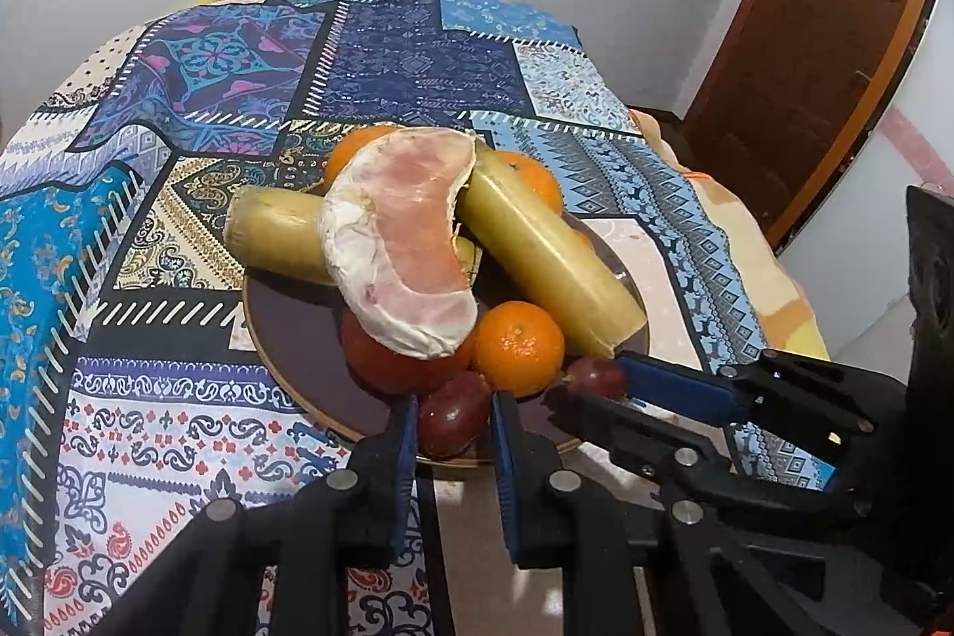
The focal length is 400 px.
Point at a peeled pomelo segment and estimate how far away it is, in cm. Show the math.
Pixel: (386, 216)
Edges: (321, 243), (452, 243)
Span in pixels = 452 - 321 = 131 px
True span ~ 3.9 cm
Depth = focal length * true span / span in pixels = 400 * 3.9 / 131 = 11.9 cm
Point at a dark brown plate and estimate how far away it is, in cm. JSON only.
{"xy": [292, 318], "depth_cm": 15.6}
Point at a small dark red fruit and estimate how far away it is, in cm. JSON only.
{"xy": [601, 377], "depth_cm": 13.7}
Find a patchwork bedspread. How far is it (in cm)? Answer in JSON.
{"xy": [142, 424], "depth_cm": 12.3}
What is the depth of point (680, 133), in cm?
185.0
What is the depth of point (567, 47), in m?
0.41
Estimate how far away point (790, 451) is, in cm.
17.9
